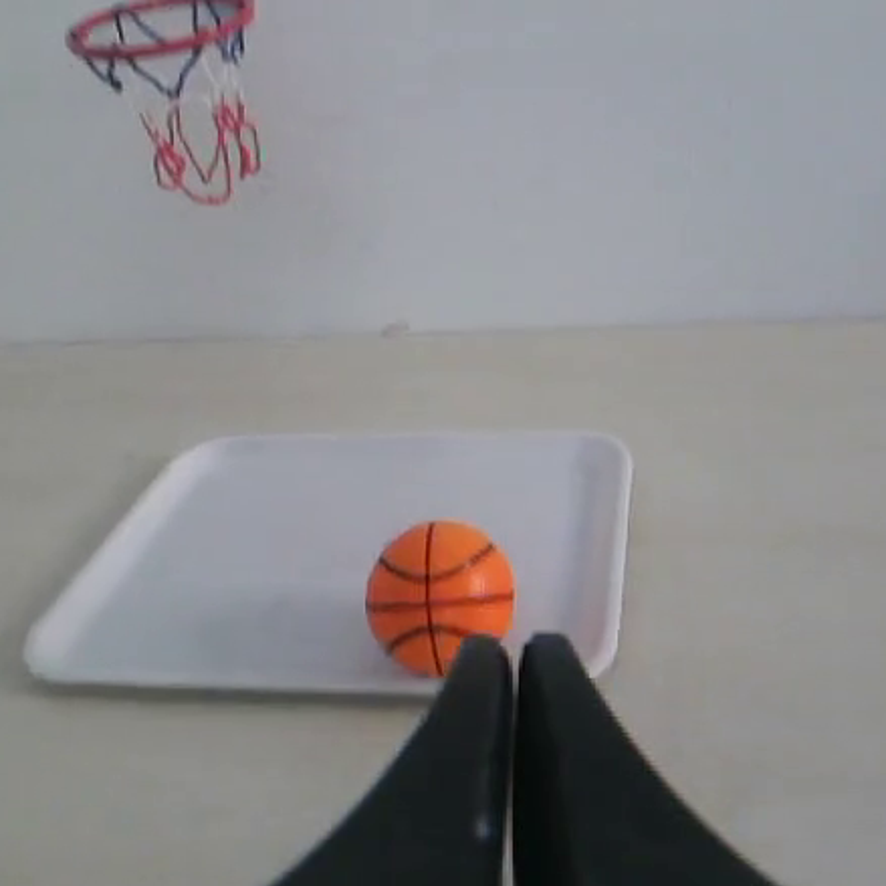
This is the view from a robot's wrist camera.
<question>Is the tray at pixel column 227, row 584 on the left or right of the gripper as seen in the photo? Return JSON.</question>
<answer>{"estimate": "left"}</answer>
<question>Is the orange ball on the left or right of the gripper as seen in the photo? Return JSON.</question>
<answer>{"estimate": "left"}</answer>
<question>The tray: how far in front of the fingers, along the direction the hand points in meters? Return JSON.</question>
<answer>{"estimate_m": 0.327}</answer>
<question>Robot self-check: advance 0.44 meters in gripper direction; still short of the orange ball? Return JSON.</question>
<answer>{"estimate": false}</answer>
